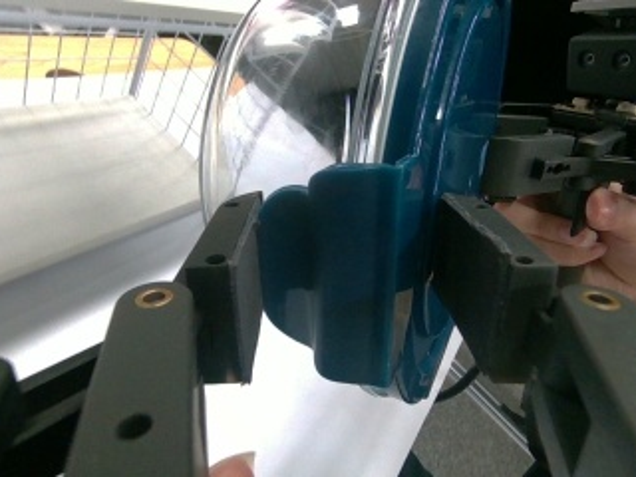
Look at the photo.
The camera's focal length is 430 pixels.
How much distance separates the camera from the lid @ [440, 120]? [centimetres] Return JSON.
Answer:
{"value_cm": 9.9}
From the camera, how far is the spot at [398, 245]? [centimetres] Return JSON.
Answer:
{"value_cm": 9.5}
Distance of the basket @ [22, 60] from the lens? [centimetres] Return JSON.
Answer:
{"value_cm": 42.0}
